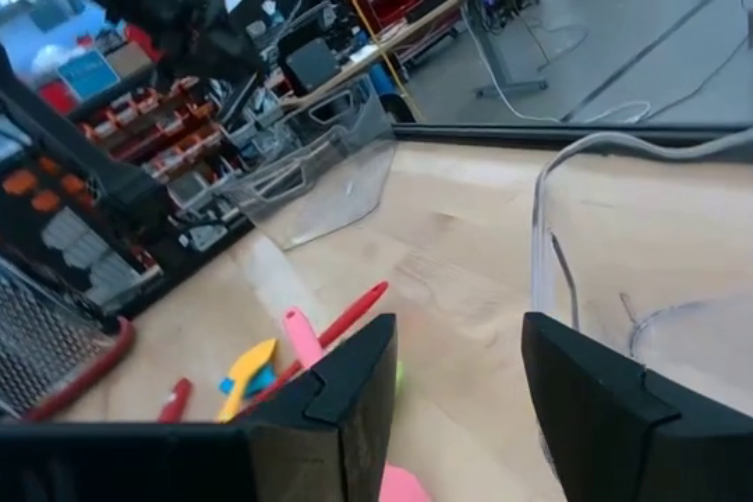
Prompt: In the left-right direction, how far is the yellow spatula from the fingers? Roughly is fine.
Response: Approximately 148 mm left.

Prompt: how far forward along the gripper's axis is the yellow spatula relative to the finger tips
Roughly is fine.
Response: The yellow spatula: 228 mm.

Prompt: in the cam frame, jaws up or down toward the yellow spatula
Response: It has to go down to point at the yellow spatula.

